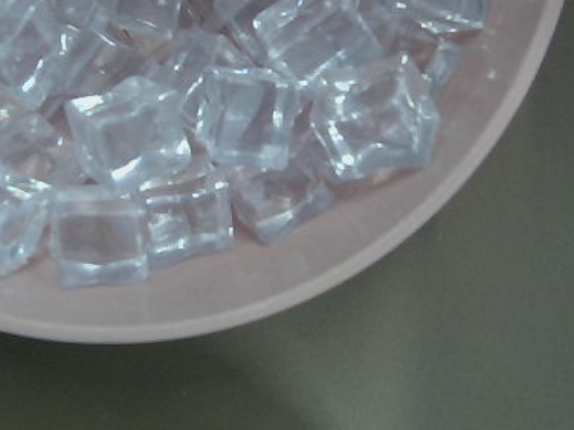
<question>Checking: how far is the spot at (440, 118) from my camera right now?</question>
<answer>Maybe 17.1 centimeters.</answer>
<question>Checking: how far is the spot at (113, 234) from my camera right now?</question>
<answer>Maybe 18.1 centimeters.</answer>
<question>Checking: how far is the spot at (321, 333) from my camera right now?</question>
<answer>Maybe 25.9 centimeters.</answer>
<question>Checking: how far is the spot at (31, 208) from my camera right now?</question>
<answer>Maybe 17.6 centimeters.</answer>
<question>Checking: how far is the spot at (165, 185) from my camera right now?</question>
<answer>Maybe 18.7 centimeters.</answer>
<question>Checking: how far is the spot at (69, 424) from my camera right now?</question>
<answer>Maybe 25.7 centimeters.</answer>
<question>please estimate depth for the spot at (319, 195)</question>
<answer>The depth is 18.1 centimeters.</answer>
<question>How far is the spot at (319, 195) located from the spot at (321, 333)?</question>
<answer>I'd say 9.2 centimeters.</answer>
